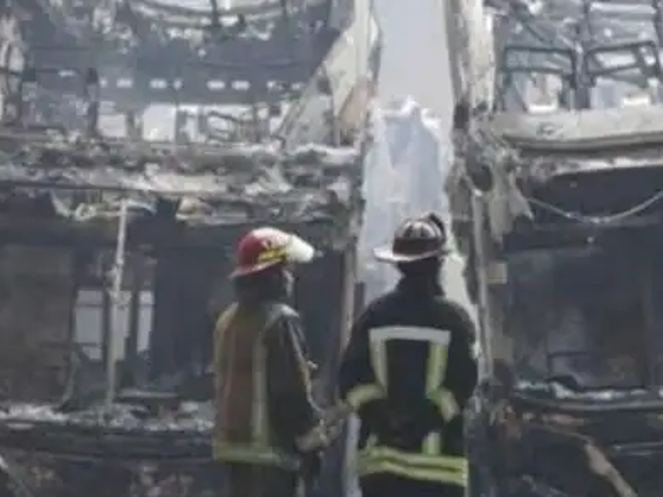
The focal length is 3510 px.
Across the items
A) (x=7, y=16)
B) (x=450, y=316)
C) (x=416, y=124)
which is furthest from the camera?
(x=416, y=124)

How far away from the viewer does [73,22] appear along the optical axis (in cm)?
2050

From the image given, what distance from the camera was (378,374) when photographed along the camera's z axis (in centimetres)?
1224

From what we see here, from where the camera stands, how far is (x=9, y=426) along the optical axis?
631 inches

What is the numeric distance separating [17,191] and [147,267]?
2.36 feet

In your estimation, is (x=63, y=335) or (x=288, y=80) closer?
(x=63, y=335)

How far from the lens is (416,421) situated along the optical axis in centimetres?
1207

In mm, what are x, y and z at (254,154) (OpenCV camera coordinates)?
(-359, -438, 16400)

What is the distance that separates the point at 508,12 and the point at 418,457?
6533 millimetres

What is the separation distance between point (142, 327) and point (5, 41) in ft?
10.3

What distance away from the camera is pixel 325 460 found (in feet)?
54.0

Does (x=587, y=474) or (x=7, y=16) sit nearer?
(x=587, y=474)

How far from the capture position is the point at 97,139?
1652cm

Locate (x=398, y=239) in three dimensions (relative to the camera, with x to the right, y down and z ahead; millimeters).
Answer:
(233, -32, 12241)

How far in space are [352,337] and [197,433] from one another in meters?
3.75

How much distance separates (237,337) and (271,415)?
0.37m

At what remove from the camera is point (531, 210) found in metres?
15.0

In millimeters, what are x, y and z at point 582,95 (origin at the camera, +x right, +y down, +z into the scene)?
(1218, -742, 17021)

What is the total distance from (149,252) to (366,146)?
132cm

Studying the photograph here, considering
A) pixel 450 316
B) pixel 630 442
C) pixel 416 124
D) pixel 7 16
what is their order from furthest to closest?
pixel 416 124 → pixel 7 16 → pixel 630 442 → pixel 450 316

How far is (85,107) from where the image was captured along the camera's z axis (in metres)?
18.9

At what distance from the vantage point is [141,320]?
16.5m

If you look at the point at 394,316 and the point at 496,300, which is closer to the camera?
the point at 394,316
